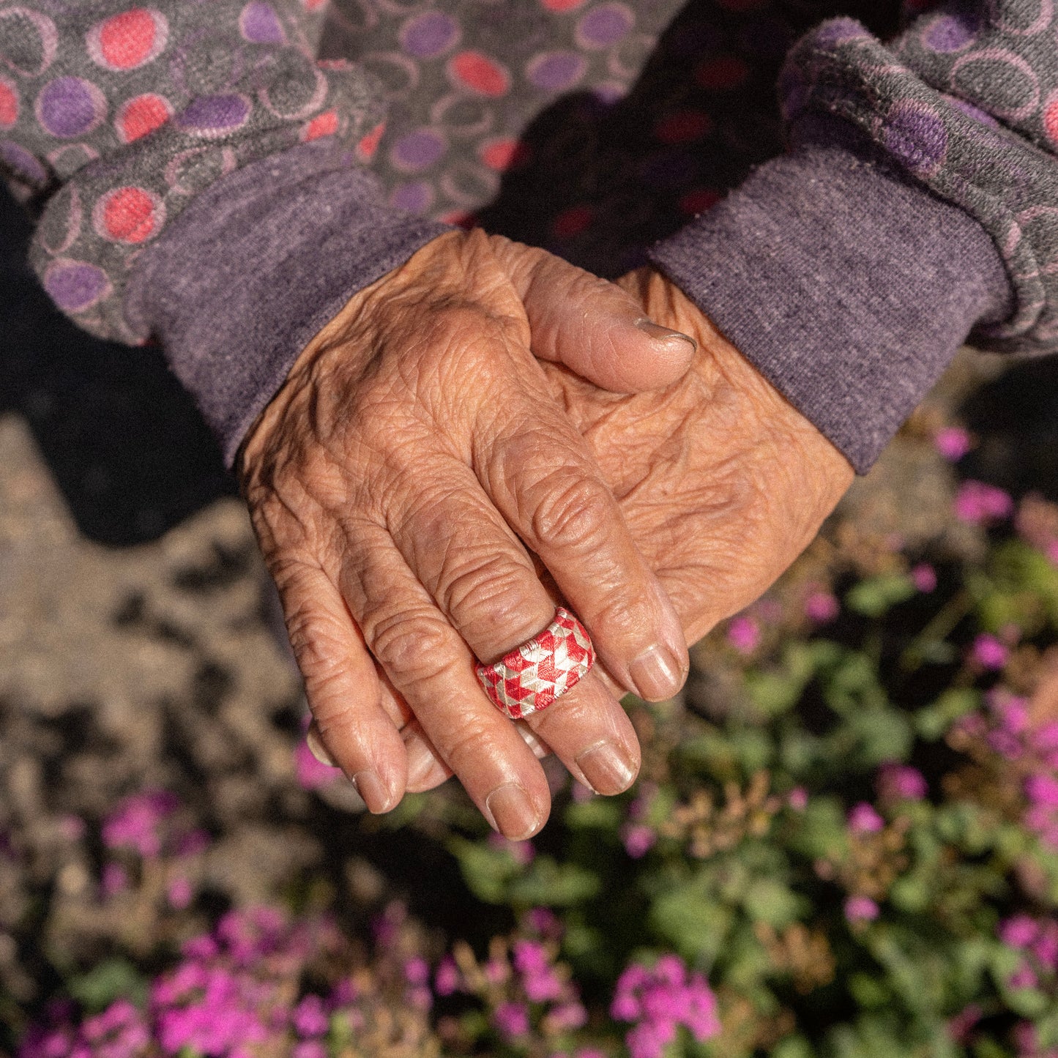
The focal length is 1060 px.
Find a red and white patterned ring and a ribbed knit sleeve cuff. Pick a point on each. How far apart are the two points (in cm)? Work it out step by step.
Red and white patterned ring: at (539, 668), depth ~ 19.8 cm
Ribbed knit sleeve cuff: at (841, 288), depth ~ 21.5 cm
Difference across the image ~ 9.7 cm
Depth difference = 21.5 - 19.8 = 1.7 cm
Total distance = sqrt(difference across the image**2 + depth difference**2) = sqrt(9.7**2 + 1.7**2) = 9.8 cm
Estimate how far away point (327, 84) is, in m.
0.223
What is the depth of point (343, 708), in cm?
21.4
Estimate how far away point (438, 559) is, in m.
0.207
